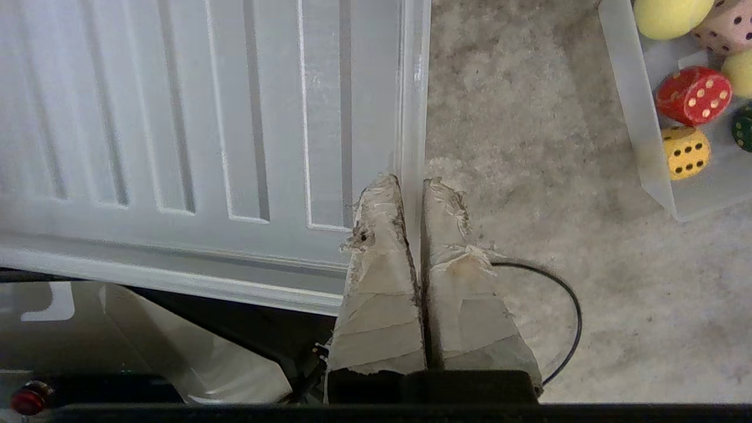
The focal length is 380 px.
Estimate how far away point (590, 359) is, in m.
0.596
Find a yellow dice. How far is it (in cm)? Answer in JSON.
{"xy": [685, 141], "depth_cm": 40.6}
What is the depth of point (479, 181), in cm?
49.1
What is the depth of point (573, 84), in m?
0.437
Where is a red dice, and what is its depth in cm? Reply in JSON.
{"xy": [693, 96], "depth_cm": 38.9}
